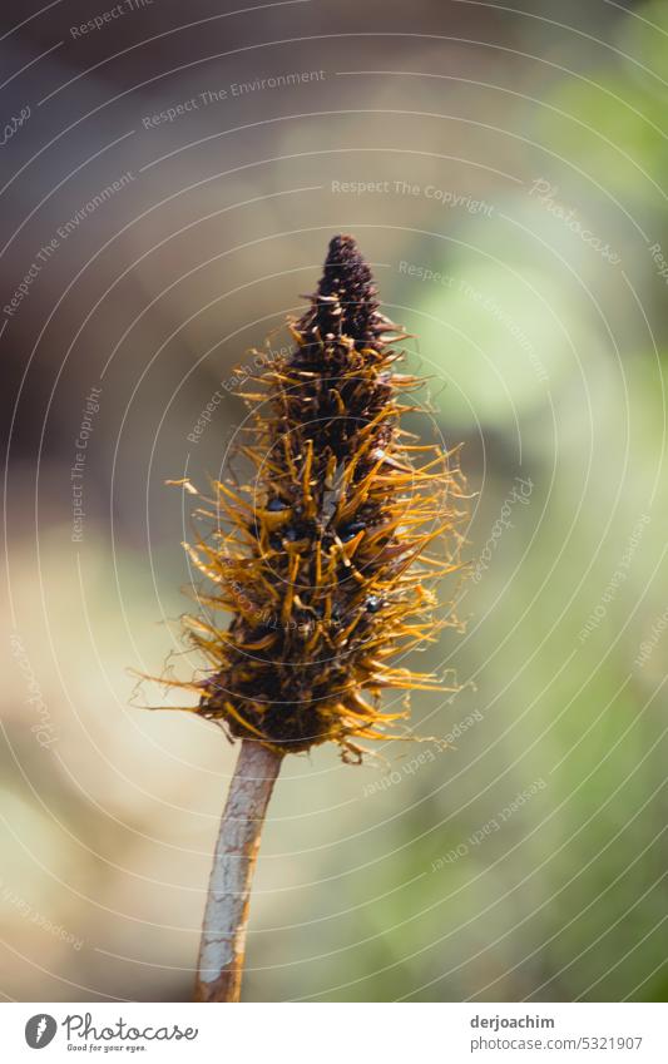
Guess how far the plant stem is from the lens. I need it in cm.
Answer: approximately 21.8 centimeters
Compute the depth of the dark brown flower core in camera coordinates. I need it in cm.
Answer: approximately 20.9 centimeters
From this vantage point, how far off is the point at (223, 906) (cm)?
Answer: approximately 22.2 centimeters
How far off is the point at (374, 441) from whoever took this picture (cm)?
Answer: approximately 21.3 centimeters
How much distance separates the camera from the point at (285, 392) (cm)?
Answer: approximately 20.8 centimeters
